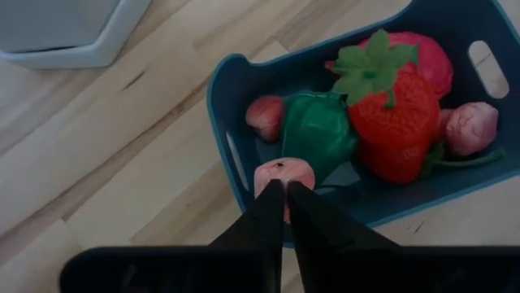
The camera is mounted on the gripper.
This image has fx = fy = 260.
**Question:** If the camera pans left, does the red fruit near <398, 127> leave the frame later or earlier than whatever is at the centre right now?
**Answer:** Earlier.

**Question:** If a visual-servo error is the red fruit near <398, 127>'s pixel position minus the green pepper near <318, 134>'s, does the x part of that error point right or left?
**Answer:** Right.

